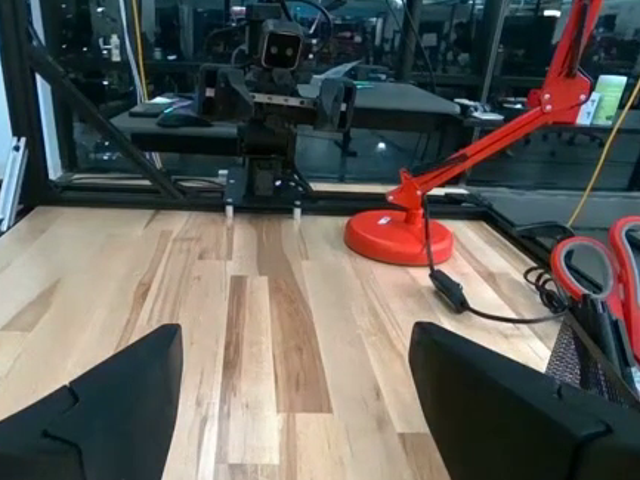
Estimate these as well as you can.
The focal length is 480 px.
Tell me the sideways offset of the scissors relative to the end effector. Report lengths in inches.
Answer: Right by 9.0 inches
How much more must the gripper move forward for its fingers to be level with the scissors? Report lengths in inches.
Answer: ~7.5 inches
